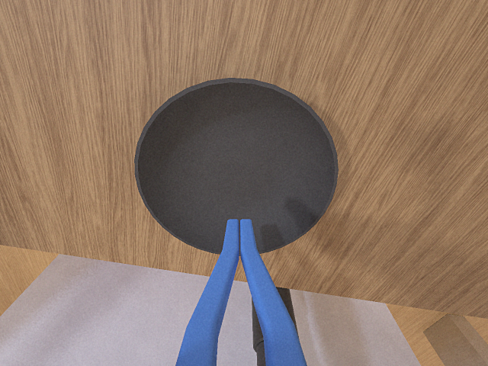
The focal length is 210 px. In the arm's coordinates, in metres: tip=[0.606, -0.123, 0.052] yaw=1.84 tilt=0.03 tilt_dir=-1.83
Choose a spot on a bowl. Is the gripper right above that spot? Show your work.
Bowl: at (235, 164)
Where the gripper would land: (241, 170)
Gap right in the image ≈ -0.005 m
Gap up in the image ≈ 0.007 m
Image right, in the arm's axes = (cos(yaw), sin(yaw)) = (cos(1.84), sin(1.84)) = (-0.266, 0.964)
Image up, in the arm's axes = (-sin(yaw), cos(yaw)) = (-0.964, -0.266)
Move = gap right · image right + gap up · image up = -0.005 · (-0.266, 0.964) + 0.007 · (-0.964, -0.266) = (-0.005, -0.007) m
Target = tip + move = (0.606, -0.123) + (-0.005, -0.007) = (0.601, -0.130) m
Length of the move = √((-0.005)² + (-0.007)²) = 0.009 m
Lined up (within 0.02 m)? 0.009 < 0.02, so yes
